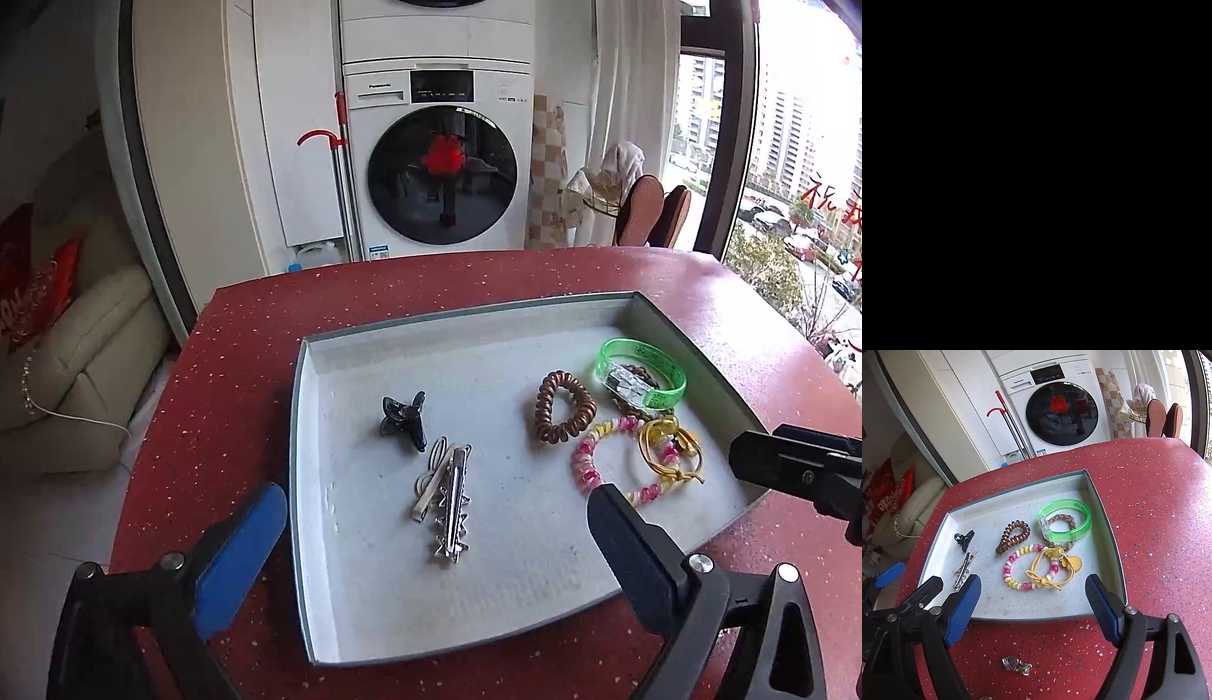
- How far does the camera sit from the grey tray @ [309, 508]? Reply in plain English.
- About 169 millimetres.
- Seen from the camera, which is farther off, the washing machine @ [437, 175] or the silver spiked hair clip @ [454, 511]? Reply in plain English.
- Probably the washing machine.
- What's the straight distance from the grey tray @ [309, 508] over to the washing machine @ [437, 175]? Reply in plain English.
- Somewhere around 1139 millimetres.
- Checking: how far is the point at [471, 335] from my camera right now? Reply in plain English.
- Somewhere near 281 millimetres.
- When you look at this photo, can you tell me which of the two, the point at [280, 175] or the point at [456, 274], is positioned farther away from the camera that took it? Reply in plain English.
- Looks like the point at [280, 175].
